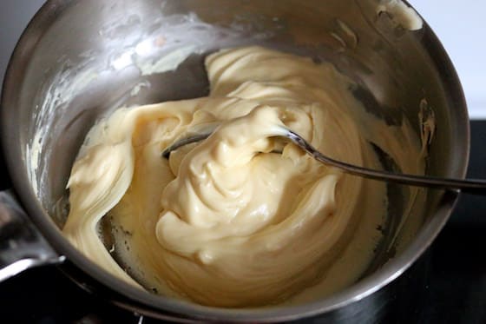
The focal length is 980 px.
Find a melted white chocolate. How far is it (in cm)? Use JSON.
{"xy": [240, 185], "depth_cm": 36.8}
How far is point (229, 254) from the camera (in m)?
0.355
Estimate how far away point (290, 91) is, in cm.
41.2
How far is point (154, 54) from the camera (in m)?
0.424
